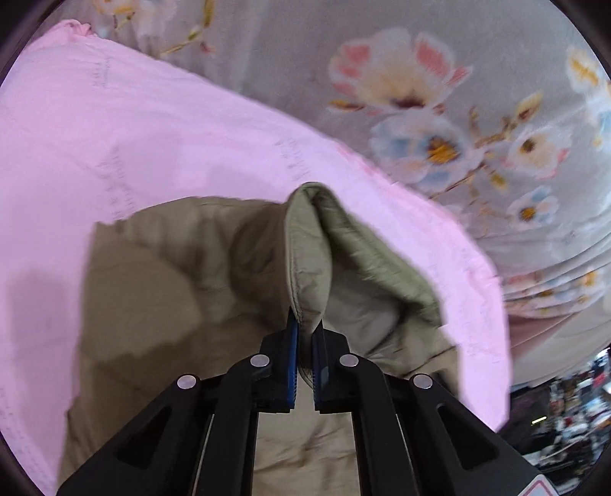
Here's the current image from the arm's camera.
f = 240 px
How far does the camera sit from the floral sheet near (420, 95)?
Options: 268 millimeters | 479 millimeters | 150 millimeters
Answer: 268 millimeters
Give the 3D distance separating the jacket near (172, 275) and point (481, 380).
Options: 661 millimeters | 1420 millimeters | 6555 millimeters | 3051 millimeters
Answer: 661 millimeters
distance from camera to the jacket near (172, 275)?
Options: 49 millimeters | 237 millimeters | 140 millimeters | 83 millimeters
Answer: 140 millimeters
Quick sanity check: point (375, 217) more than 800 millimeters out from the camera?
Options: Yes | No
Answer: No
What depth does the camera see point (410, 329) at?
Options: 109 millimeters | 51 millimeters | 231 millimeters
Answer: 231 millimeters
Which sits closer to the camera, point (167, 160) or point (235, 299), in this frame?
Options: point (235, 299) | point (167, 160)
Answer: point (235, 299)
